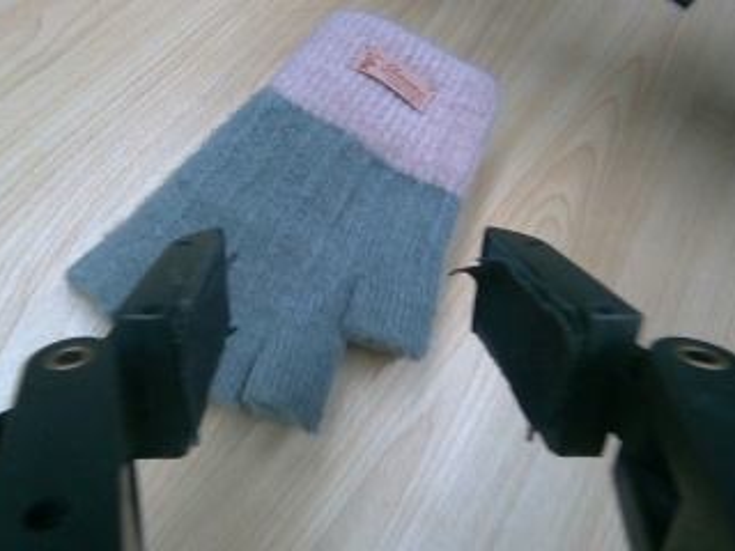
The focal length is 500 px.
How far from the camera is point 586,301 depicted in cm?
8.3

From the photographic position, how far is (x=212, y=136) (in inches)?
7.59

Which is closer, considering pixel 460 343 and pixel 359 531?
pixel 359 531

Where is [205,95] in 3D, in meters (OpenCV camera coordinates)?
(-0.071, -0.079, 0.213)

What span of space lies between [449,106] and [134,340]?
0.519 feet

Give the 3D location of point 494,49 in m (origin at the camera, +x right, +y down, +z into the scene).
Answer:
(0.065, -0.118, 0.265)

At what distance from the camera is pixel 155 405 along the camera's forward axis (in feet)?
0.245

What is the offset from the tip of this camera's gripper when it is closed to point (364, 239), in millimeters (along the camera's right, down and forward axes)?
(4, -9, 82)

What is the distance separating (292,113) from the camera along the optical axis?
19.6 cm

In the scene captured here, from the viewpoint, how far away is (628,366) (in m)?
0.081

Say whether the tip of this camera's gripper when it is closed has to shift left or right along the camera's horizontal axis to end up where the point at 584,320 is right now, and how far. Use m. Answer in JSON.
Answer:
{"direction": "right", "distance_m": 0.039}

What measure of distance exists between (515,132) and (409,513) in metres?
0.175

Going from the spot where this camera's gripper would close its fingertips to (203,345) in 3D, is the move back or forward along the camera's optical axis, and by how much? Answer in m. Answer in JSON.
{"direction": "back", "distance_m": 0.023}

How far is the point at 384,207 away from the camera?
0.636 feet

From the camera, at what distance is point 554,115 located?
254 millimetres

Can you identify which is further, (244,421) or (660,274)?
(660,274)

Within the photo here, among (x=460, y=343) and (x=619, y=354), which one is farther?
(x=460, y=343)

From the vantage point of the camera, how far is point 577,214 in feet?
0.758

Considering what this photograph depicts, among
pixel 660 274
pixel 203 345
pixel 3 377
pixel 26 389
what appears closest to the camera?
pixel 26 389

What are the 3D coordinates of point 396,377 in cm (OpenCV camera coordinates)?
(1.0, 3.7, 18.1)

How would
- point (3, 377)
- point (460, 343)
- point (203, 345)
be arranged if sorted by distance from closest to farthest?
1. point (203, 345)
2. point (3, 377)
3. point (460, 343)

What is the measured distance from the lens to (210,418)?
16.0 cm

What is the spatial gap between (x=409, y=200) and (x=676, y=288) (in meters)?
0.125

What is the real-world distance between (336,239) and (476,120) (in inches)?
2.85

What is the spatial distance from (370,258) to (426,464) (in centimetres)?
7.5

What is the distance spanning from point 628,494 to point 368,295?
0.116 m

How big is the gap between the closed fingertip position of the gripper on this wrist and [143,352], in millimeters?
48
